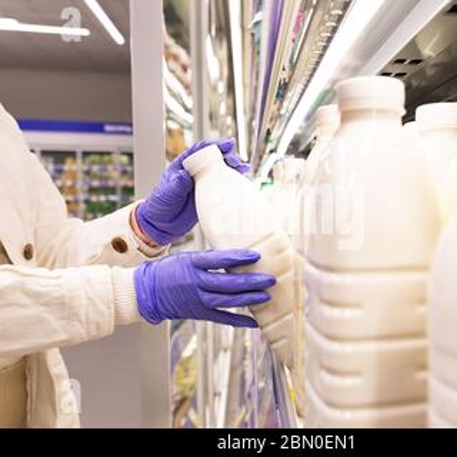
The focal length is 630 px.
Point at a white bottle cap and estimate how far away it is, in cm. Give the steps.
Position in the image: (372, 93)
Opposite edges: (336, 92), (404, 94)
Apparent span = √((404 − 336)² + (94 − 92)²) = 68 px
Actual span ≈ 4.0 cm
Depth = focal length × actual span / apparent span = 630 × 4.0 / 68 = 37.1 cm
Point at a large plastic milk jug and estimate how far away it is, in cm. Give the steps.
Position in the image: (369, 266)
Opposite edges: (363, 426), (377, 77)
Apparent span = √((377 − 363)² + (426 − 77)²) = 349 px
Actual span ≈ 19.5 cm
Depth = focal length × actual span / apparent span = 630 × 19.5 / 349 = 35.2 cm
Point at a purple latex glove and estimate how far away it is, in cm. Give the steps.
Position in the image: (200, 287)
Opposite edges: (136, 289), (274, 283)
Apparent span = √((274 − 136)² + (289 − 283)²) = 138 px
Actual span ≈ 14.8 cm
Depth = focal length × actual span / apparent span = 630 × 14.8 / 138 = 67.6 cm
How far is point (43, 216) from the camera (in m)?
0.942
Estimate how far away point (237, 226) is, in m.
0.562
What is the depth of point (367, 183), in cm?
35.4
